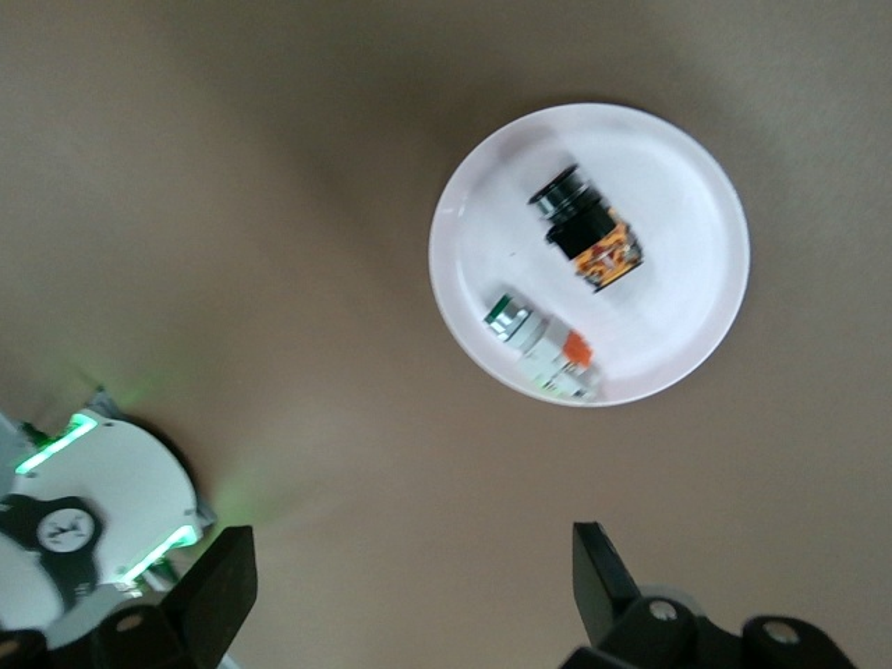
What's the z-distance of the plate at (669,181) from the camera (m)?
0.295 m.
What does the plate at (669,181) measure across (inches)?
7.2 in.
